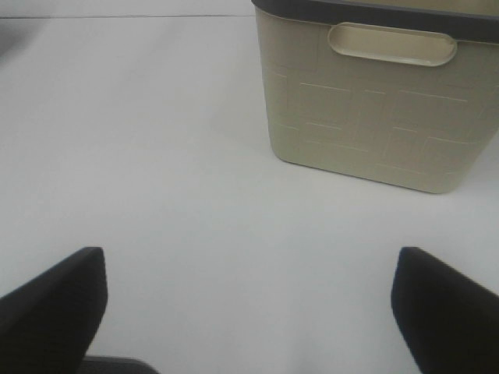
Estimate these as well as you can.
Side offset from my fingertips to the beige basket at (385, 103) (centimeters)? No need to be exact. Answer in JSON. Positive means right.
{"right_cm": 12}

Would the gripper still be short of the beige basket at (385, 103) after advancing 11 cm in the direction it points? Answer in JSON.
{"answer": true}

